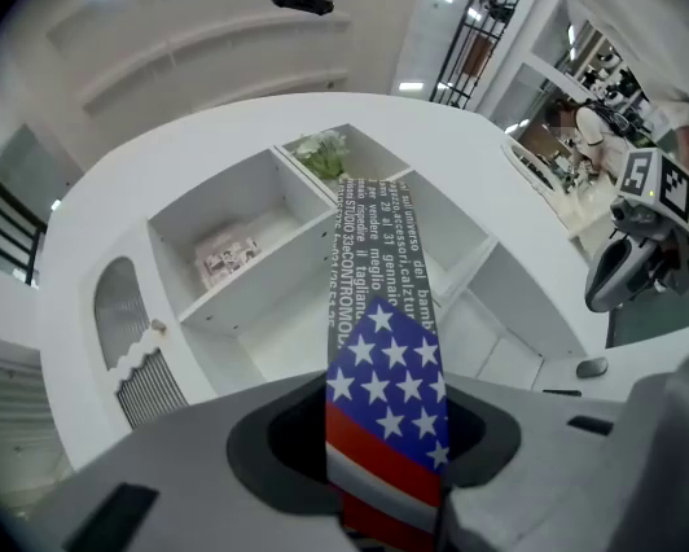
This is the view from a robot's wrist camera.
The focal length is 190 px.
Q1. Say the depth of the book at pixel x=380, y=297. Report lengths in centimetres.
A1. about 8.2 centimeters

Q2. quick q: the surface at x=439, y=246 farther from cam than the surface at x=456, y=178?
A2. no

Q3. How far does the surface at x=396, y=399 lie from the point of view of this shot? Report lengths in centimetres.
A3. about 6.2 centimeters

